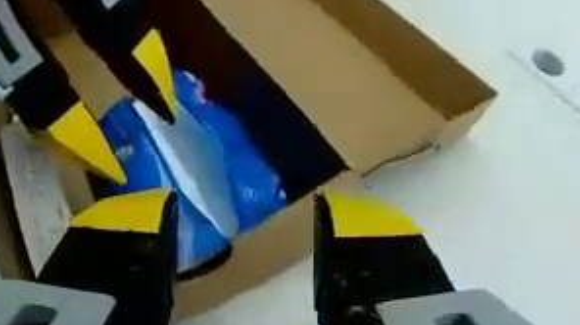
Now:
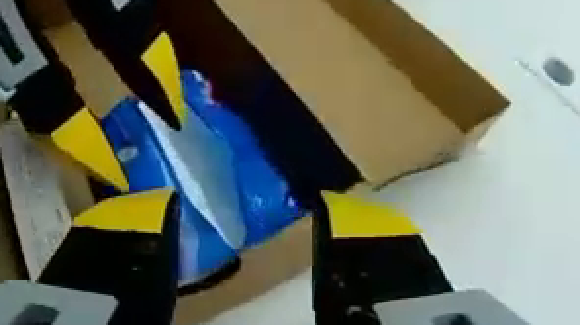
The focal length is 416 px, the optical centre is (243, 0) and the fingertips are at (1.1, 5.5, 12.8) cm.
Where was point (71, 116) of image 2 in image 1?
[67, 110]
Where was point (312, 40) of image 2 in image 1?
[301, 39]
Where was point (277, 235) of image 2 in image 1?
[266, 222]
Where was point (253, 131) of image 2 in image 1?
[243, 126]
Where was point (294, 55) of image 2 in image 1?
[282, 53]
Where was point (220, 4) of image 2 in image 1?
[208, 5]
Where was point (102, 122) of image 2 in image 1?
[100, 122]
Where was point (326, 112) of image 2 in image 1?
[311, 106]
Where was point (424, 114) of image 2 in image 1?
[409, 105]
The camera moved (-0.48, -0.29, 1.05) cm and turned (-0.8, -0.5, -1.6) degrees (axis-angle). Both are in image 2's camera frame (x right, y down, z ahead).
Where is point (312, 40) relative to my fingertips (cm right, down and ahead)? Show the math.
In image 1: (301, 39)
Lens distortion: small
With the camera's turn undone = (301, 39) rotated by (0.8, 0.5, 1.6) degrees = (304, 35)
Parallax in x = 304 - 312 = -8 px, too small to triangulate
Estimated depth ≈ 28.6 cm
Right of the camera = (x - centre x) × depth / focal length = (312 - 243) × 28.6 / 416 = 4.7 cm
Down from the camera = (y - centre y) × depth / focal length = (40 - 0) × 28.6 / 416 = 2.8 cm
From the fingertips = (right, down, depth) - fingertips = (4.7, 2.8, 28.6) - (1.1, 5.5, 12.8) = (3.6, -2.7, 15.8) cm
Between the fingers? no
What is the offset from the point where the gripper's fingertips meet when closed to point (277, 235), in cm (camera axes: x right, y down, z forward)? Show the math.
In image 1: (266, 222)
Lens distortion: too large to triangulate
Estimated depth ≈ 13.6 cm
Right of the camera ≈ 1.3 cm
Down from the camera ≈ 8.7 cm
From the fingertips = (right, down, depth) - fingertips = (1.3, 8.7, 13.6) - (1.1, 5.5, 12.8) = (0.2, 3.2, 0.8) cm
Between the fingers? no
